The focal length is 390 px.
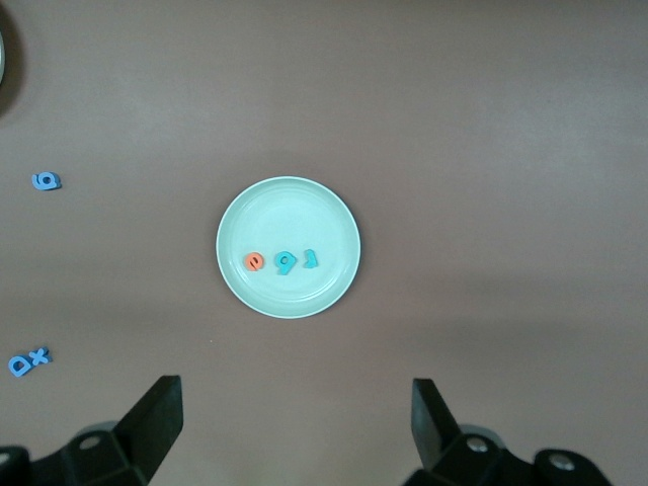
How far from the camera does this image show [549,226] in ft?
1.81

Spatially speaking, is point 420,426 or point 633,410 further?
point 633,410

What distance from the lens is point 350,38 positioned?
519mm

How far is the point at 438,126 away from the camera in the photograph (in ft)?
1.75

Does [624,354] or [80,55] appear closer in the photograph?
[80,55]

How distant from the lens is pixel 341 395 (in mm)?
600

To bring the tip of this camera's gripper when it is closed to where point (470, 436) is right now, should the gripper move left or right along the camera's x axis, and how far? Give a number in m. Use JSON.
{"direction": "right", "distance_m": 0.051}

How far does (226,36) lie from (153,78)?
11.5 centimetres

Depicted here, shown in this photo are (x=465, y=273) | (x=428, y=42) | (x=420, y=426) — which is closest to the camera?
(x=420, y=426)

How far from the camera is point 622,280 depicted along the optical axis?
1.849ft

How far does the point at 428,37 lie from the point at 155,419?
0.55 m

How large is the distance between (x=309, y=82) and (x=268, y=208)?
17.9cm

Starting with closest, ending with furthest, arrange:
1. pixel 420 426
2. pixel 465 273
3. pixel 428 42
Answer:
pixel 420 426 < pixel 428 42 < pixel 465 273

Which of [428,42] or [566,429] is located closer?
[428,42]

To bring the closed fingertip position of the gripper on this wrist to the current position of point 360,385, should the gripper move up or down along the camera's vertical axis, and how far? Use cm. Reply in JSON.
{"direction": "down", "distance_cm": 15.5}

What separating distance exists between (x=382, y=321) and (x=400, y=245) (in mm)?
116

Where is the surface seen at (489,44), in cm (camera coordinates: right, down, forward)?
(21.7, -26.7, 51.7)

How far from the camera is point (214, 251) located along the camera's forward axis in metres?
0.57

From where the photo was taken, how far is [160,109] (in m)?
0.54

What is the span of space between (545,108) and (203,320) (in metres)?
0.57

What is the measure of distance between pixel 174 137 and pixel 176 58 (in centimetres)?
10.5

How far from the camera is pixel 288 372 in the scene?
1.954ft

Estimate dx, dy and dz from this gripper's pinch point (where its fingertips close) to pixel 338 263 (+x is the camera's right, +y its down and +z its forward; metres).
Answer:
(0.028, -0.032, 0.396)

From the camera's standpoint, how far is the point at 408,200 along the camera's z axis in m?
0.55

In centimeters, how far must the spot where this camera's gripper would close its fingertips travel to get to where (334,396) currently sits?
47.0

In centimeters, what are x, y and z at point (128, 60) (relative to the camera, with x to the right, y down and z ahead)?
(-27.0, -25.1, 52.9)

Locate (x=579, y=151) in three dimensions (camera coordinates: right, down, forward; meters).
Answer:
(0.350, -0.129, 0.536)
